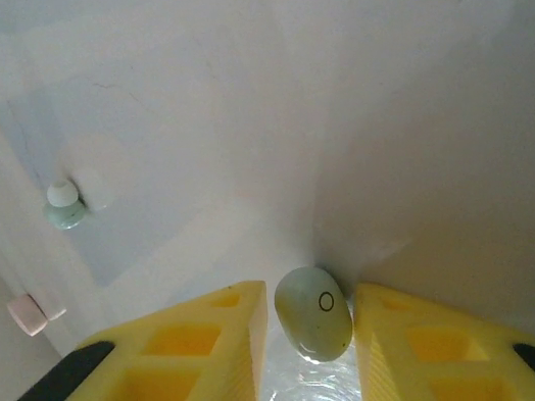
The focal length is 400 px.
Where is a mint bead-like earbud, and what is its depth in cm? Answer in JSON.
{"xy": [313, 314], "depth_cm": 8.6}
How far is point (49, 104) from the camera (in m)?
0.15
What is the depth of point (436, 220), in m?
0.07
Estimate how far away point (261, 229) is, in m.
0.10
